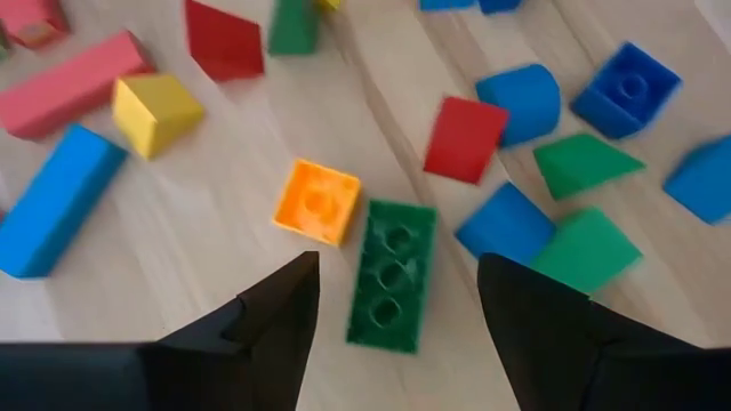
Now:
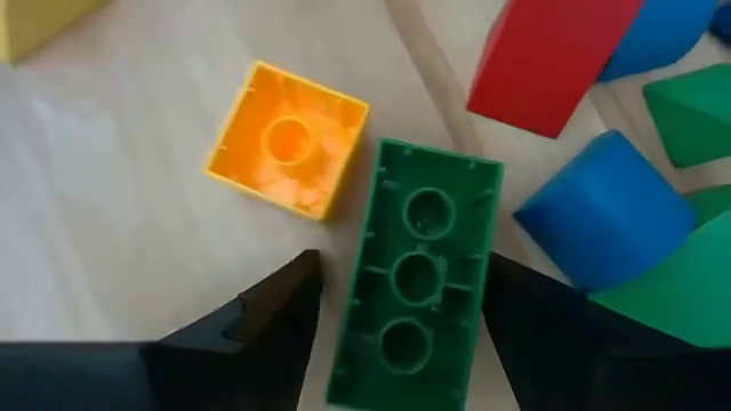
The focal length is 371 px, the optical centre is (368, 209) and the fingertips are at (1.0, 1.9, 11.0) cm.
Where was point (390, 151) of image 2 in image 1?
[374, 206]
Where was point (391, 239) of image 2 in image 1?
[377, 254]
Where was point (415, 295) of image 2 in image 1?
[391, 285]
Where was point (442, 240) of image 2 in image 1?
[406, 254]
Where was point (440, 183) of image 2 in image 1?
[404, 222]
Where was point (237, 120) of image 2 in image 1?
[287, 192]
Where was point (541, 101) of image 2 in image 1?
[463, 166]
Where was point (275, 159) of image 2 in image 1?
[309, 211]
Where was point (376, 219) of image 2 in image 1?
[368, 244]
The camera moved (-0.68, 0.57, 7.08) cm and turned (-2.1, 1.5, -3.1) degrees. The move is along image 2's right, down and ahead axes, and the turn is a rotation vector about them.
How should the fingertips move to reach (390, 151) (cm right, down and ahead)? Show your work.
Match in image 1: (374, 206)
Lens distortion: small
With the camera's turn undone = (374, 206) rotated by (2.1, -1.5, 3.1) degrees = (365, 192)
Shift in y = 192 − 151 = 41 px
Pixels from centre = 192 − 209 = -17 px
Depth = (focal length × move down − pixels from centre × move ahead) ÷ shift = (371 × 0.57 − (-17) × 7.08) ÷ 41 = (211.47 − (-120.36)) ÷ 41 = 331.83 ÷ 41 = 8.1 cm
Right of the camera = (x − centre x) × depth ÷ focal length = (390 − 368) × 8.1 ÷ 371 = 0.5 cm
Down from the camera = (y − centre y) × depth ÷ focal length = (151 − 209) × 8.1 ÷ 371 = -1.3 cm
From the fingertips = (right, down, depth) − fingertips = (0.5, -1.3, 8.1) − (1.0, 1.9, 11.0) = (-0.5, -3.2, -2.9) cm
Would closing now pinch that exact spot? no
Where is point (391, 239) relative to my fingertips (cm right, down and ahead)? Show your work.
Match in image 1: (377, 254)
Lens distortion: small
With the camera's turn undone = (377, 254) rotated by (2.1, -1.5, 3.1) degrees = (365, 240)
Shift in x = 365 − 391 = -26 px
Pixels from centre = 365 − 368 = -3 px
Depth = (focal length × move right − pixels from centre × move ahead) ÷ shift = (371 × (-0.68) − (-3) × 7.08) ÷ (-26) = (-252.28 − (-21.24)) ÷ (-26) = -231.04 ÷ (-26) = 8.9 cm
Right of the camera = (x − centre x) × depth ÷ focal length = (391 − 368) × 8.9 ÷ 371 = 0.6 cm
Down from the camera = (y − centre y) × depth ÷ focal length = (239 − 209) × 8.9 ÷ 371 = 0.7 cm
From the fingertips = (right, down, depth) − fingertips = (0.6, 0.7, 8.9) − (1.0, 1.9, 11.0) = (-0.4, -1.2, -2.1) cm
Would closing now pinch that exact spot? no
